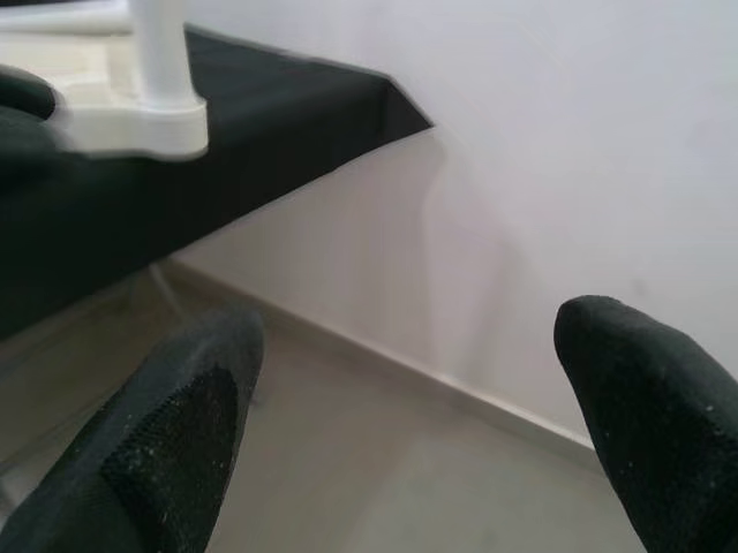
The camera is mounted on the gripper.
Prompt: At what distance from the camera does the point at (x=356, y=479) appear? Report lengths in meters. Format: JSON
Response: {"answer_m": 0.844}

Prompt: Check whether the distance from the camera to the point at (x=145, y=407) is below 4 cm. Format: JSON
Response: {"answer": false}

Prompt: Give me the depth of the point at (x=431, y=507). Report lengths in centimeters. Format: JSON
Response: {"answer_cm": 81.5}

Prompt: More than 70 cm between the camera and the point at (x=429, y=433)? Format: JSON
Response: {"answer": true}

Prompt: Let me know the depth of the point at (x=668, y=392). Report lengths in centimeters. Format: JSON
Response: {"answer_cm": 6.7}

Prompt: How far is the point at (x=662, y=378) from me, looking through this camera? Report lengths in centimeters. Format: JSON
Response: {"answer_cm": 6.8}

